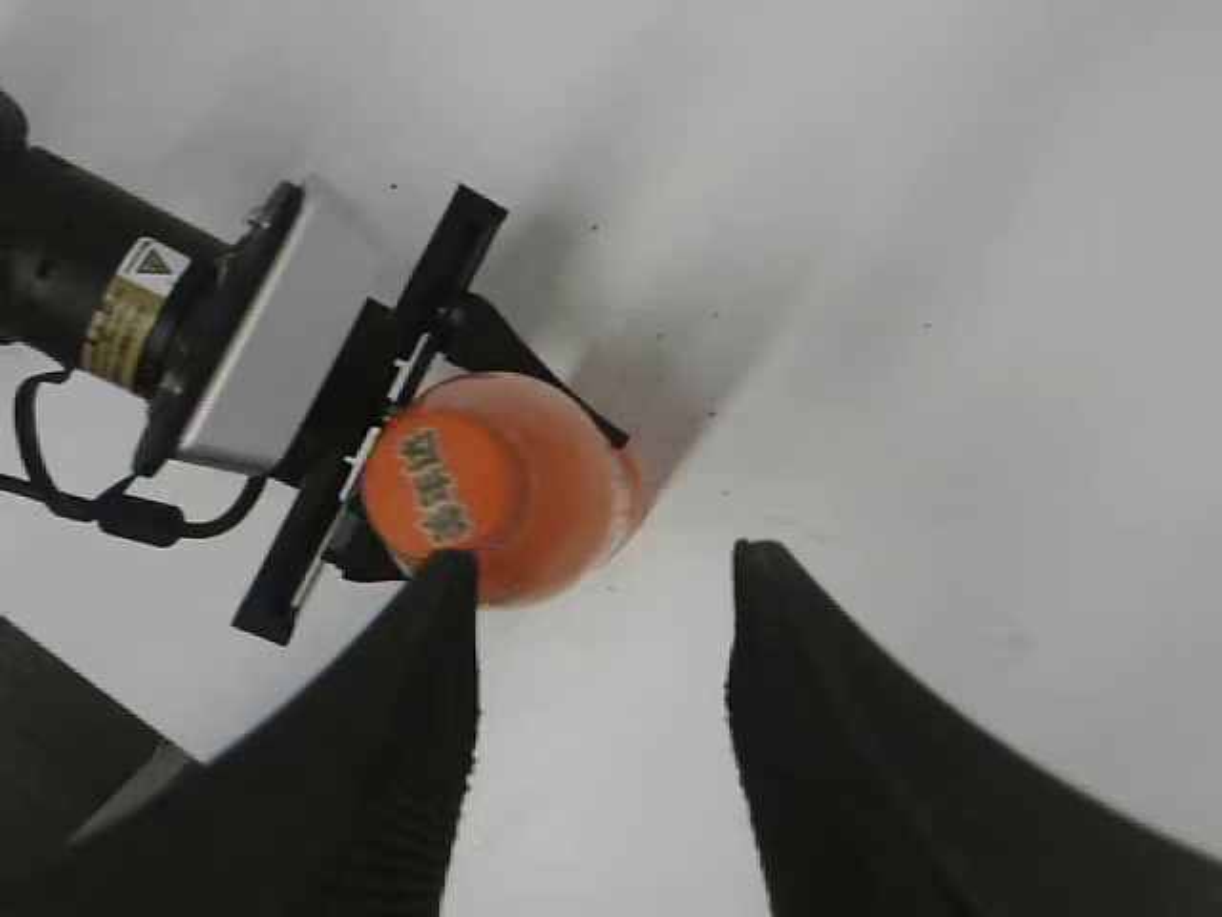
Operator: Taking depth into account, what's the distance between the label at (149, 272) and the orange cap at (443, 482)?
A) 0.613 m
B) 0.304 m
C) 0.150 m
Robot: C) 0.150 m
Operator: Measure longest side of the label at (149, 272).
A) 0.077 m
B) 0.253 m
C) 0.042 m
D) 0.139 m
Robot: C) 0.042 m
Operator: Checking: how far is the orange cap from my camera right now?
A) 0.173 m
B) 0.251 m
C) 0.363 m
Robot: A) 0.173 m
